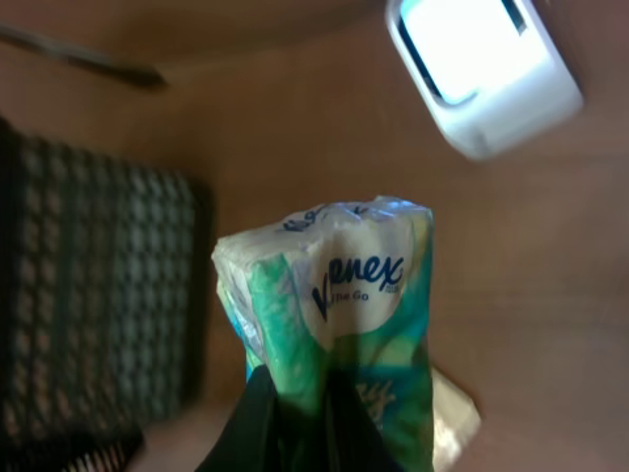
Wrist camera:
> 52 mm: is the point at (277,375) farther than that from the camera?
yep
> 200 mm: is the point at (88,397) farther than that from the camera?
yep
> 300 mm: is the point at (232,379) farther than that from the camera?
yep
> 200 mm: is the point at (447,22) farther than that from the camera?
yep
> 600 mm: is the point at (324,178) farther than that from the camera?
nope
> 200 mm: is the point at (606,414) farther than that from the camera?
yep
